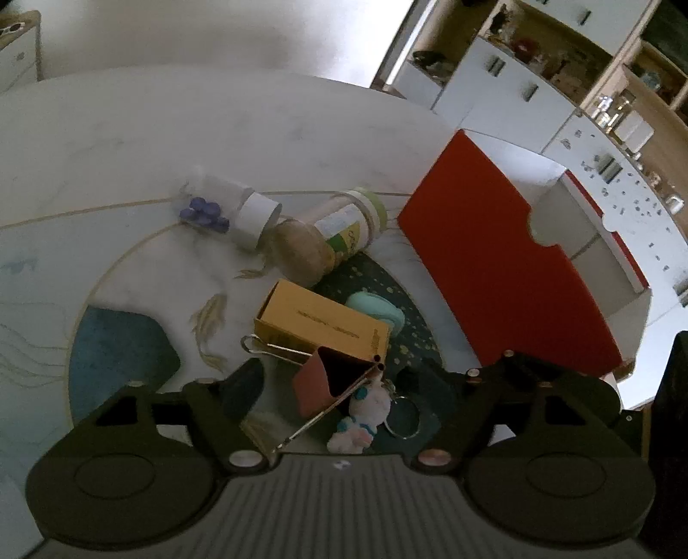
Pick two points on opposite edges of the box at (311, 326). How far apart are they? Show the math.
Real size ≈ 7.0 cm
Edges: (262, 305), (384, 358)
Size in the image = √((384 - 262)² + (358 - 305)²) = 133 px
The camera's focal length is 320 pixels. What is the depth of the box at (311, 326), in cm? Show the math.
Distance from the camera = focal length × real size / size in the image = 320 × 7.0 / 133 = 16.8 cm
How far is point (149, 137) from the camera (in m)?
0.239
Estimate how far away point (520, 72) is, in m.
1.474
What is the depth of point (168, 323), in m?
0.164
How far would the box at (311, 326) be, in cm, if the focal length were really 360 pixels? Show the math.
Distance from the camera = focal length × real size / size in the image = 360 × 7.0 / 133 = 18.9 cm
